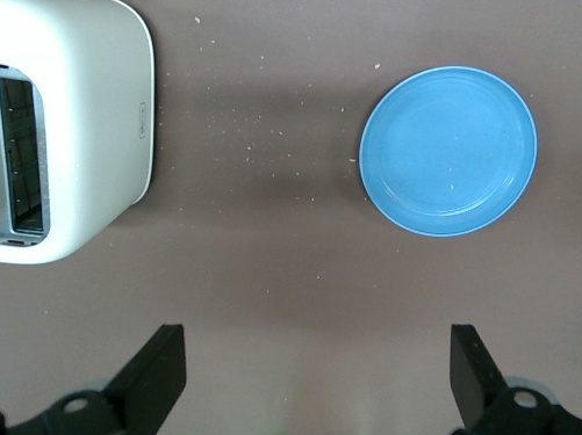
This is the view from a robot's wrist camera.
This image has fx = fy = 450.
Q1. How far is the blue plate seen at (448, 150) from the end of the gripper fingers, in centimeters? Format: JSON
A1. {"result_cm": 39}

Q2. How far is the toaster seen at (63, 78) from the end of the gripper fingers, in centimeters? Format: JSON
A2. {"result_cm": 29}

